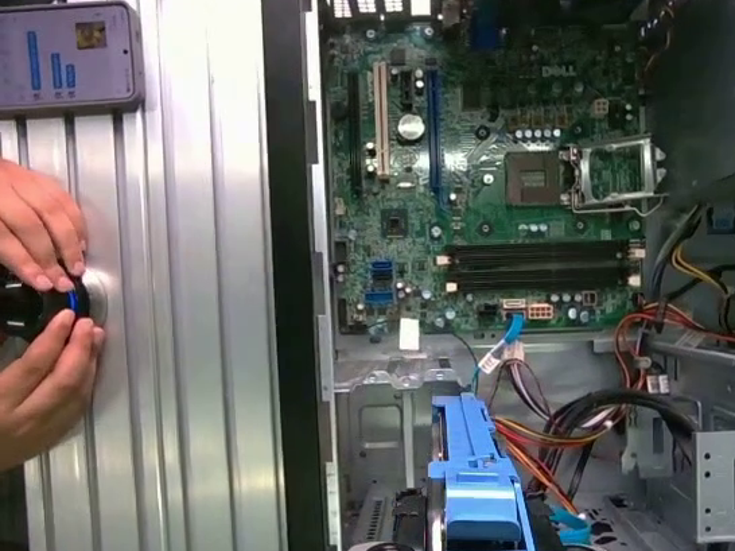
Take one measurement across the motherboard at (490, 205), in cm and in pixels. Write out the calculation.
Actual size ≈ 23.1 cm
Opposite edges: (485, 30), (495, 328)
Apparent size = √((495 − 485)² + (328 − 30)²) = 298 px
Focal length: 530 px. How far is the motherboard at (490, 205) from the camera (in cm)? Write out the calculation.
Depth = focal length × actual size ÷ apparent size = 530 × 23.1 ÷ 298 = 41.1 cm
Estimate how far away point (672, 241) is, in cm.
40.7
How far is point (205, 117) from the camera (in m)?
0.429
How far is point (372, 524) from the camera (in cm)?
37.3
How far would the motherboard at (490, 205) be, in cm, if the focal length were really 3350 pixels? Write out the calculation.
Depth = focal length × actual size ÷ apparent size = 3350 × 23.1 ÷ 298 = 259.7 cm
